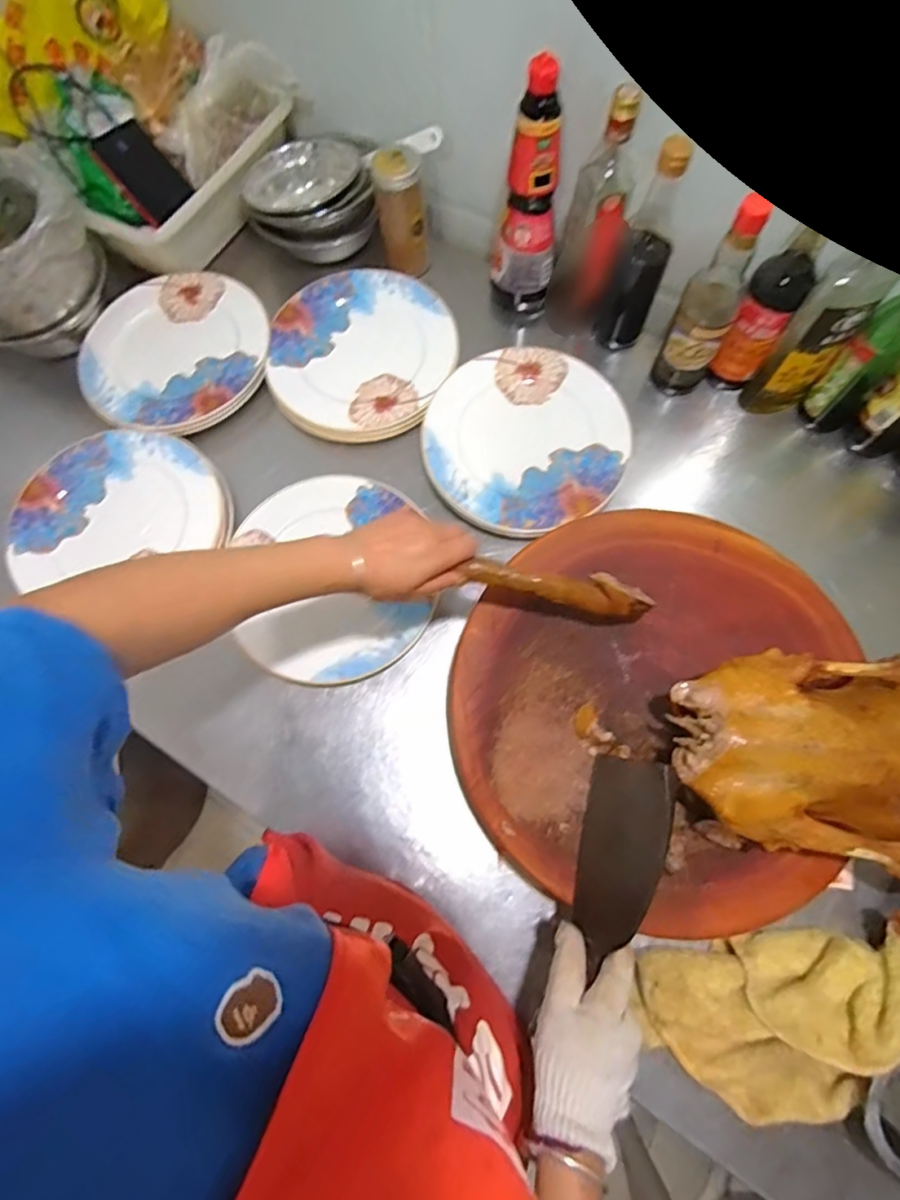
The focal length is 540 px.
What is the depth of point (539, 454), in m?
0.67
